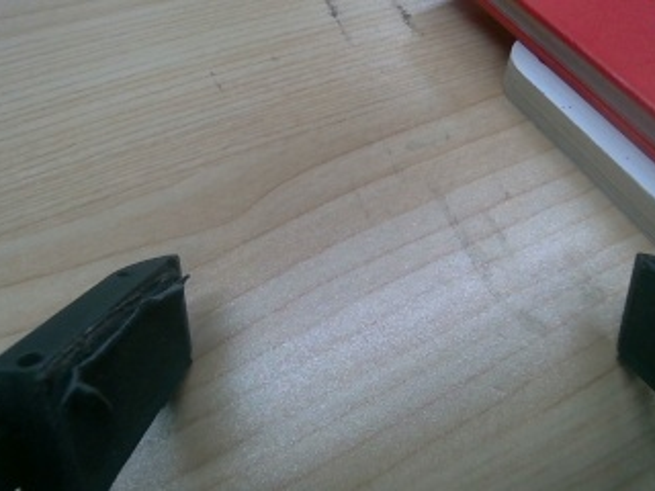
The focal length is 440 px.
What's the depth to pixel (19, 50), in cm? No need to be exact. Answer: Roughly 14 centimeters.
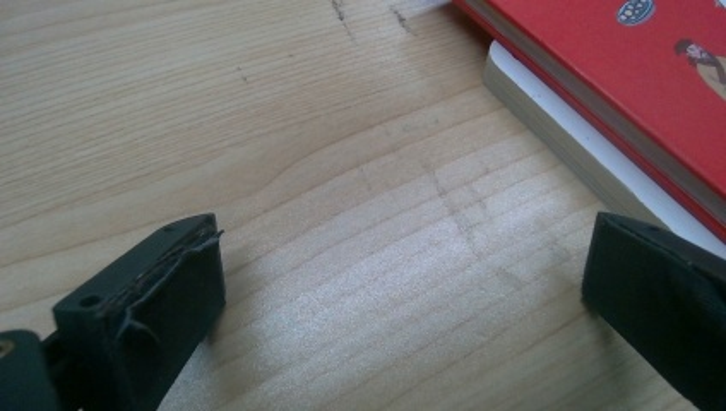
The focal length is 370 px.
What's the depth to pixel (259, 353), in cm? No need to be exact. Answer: Roughly 9 centimeters.
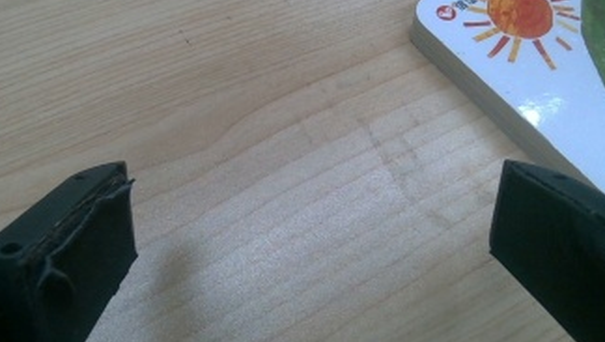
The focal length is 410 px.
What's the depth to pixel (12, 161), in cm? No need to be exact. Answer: Roughly 12 centimeters.
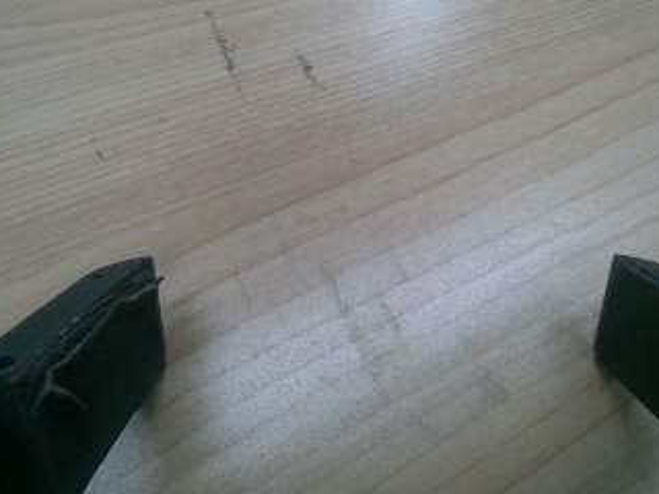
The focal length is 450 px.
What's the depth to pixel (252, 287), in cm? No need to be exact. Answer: Roughly 10 centimeters.
